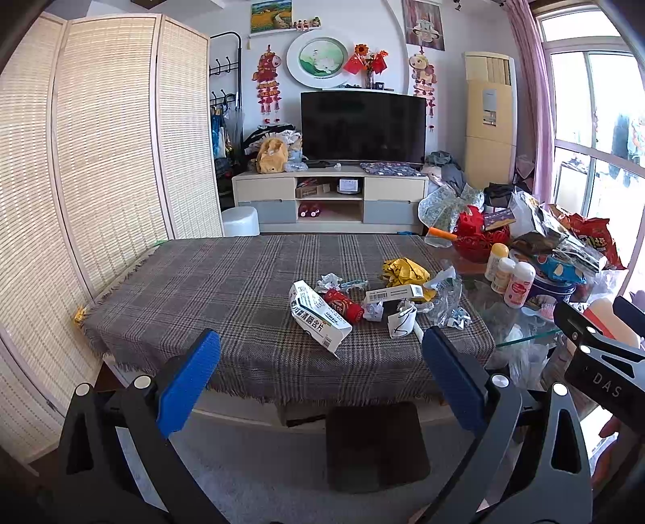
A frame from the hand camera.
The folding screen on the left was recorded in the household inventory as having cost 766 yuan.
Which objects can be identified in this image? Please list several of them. Television, folding screen, cloth-covered table, bottles, stool, curtain, backpack
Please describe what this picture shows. The picture shows a cluttered living room viewed from between gripper arms, with packages and crumpled wrappers on a cloth-covered table in front of a cabinet and a folding screen to the left.
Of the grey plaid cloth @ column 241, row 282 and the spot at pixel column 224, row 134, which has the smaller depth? the grey plaid cloth @ column 241, row 282
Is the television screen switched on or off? Switched off
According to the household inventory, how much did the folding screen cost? The folding screen cost 766 yuan.
